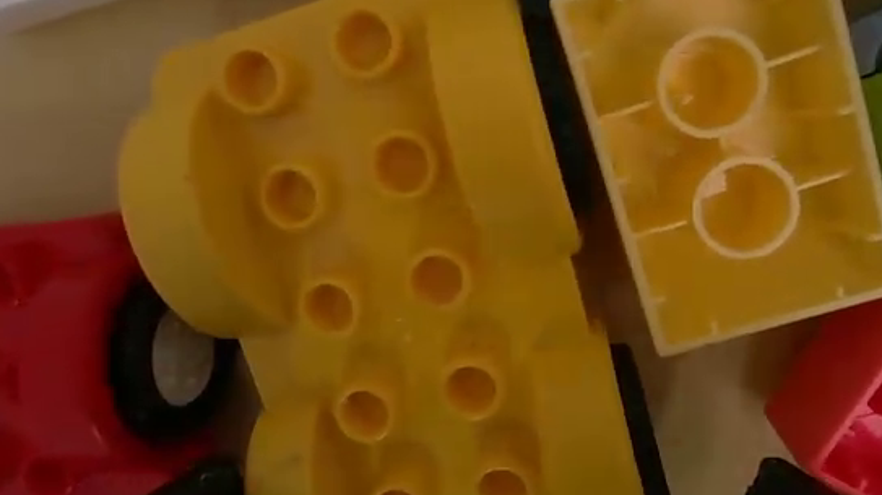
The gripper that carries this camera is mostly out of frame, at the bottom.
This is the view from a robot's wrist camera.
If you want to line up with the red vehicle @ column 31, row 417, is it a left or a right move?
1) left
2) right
1
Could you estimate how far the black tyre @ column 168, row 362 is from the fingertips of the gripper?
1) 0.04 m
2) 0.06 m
2
